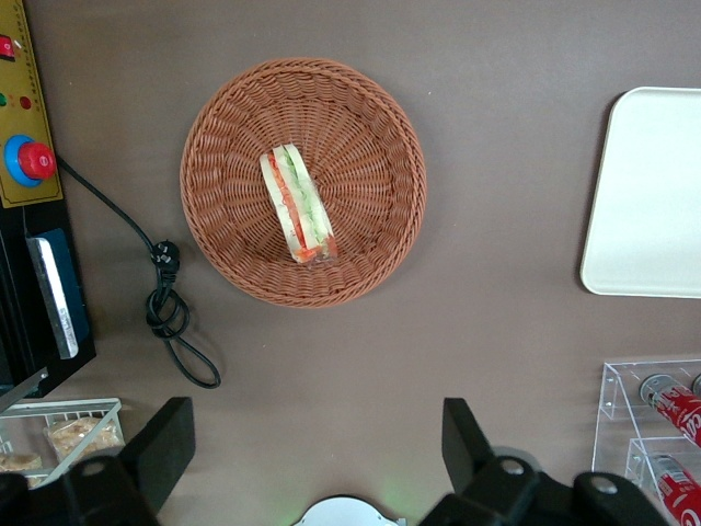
<question>Answer this for the image: the sandwich near (298, 204) closer to the camera than the cream tray near (646, 192)? Return a boolean.</question>
<answer>true</answer>
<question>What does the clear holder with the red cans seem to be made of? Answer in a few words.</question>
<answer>Transparent plastic or acrylic</answer>
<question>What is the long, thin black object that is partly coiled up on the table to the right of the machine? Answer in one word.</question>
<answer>Cable</answer>
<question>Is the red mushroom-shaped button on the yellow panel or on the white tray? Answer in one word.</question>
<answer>Panel</answer>
<question>For this image, is the reddish-brown wicker basket near (372, 164) less than 1000 mm away from the camera? Return a boolean.</question>
<answer>true</answer>
